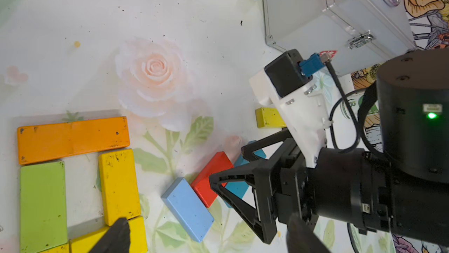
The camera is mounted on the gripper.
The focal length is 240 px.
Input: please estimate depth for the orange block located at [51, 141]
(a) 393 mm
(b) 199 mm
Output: b
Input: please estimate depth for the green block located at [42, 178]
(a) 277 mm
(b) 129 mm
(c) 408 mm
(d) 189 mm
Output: d
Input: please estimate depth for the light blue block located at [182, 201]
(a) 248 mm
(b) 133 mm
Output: a
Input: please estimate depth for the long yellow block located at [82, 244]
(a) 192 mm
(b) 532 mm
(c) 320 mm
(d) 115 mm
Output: a
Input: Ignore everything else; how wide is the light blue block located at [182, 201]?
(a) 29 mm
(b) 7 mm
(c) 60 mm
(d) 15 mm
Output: a
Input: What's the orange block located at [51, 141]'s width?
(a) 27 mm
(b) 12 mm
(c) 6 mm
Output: a
